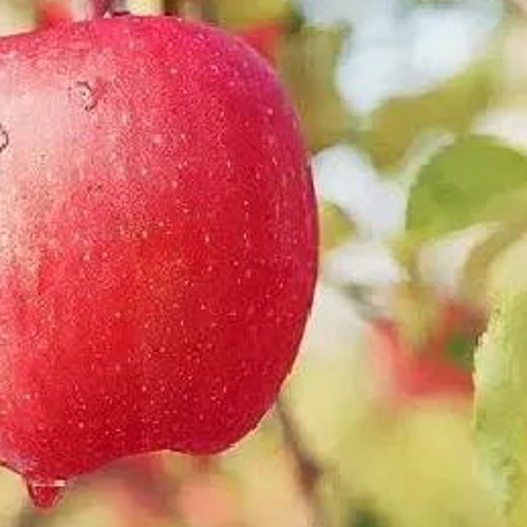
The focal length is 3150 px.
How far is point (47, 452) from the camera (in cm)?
57.8
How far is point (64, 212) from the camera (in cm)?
56.4
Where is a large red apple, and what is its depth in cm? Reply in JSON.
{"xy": [100, 241], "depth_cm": 56.3}
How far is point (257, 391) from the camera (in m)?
0.584
